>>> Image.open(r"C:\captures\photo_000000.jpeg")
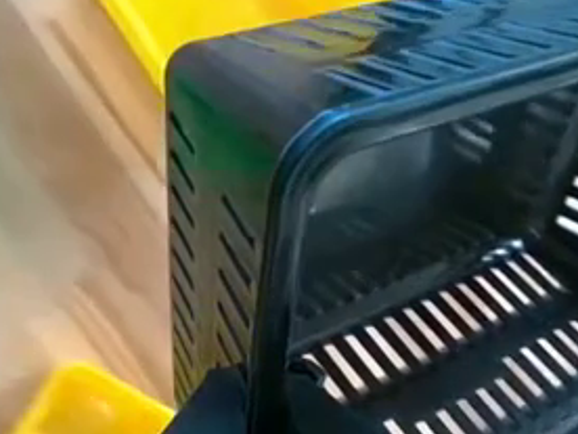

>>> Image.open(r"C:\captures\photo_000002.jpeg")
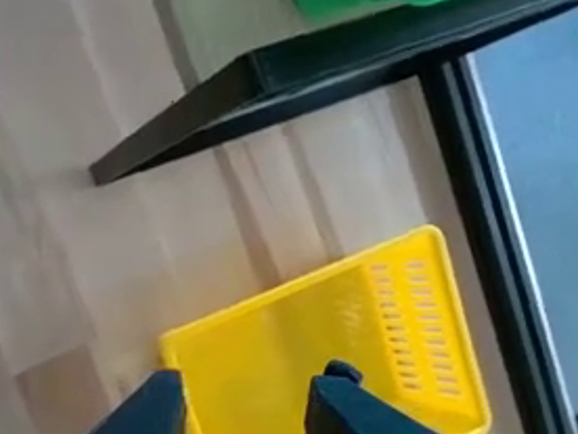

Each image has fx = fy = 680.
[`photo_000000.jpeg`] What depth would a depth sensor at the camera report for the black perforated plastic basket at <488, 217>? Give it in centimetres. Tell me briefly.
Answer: About 20.2 cm.
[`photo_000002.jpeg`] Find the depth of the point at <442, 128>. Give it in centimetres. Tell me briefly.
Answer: 42.0 cm, roughly.
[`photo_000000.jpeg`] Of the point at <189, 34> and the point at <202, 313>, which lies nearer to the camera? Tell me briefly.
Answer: Closer: the point at <202, 313>
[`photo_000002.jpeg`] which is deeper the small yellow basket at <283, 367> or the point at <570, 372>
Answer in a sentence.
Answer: I think the point at <570, 372>.
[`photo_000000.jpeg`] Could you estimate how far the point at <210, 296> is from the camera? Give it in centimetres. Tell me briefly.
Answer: Depth: 11.1 cm.
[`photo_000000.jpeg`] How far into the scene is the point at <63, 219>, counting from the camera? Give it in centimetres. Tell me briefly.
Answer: Roughly 29.3 cm.
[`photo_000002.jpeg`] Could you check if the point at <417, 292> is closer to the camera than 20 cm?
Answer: No
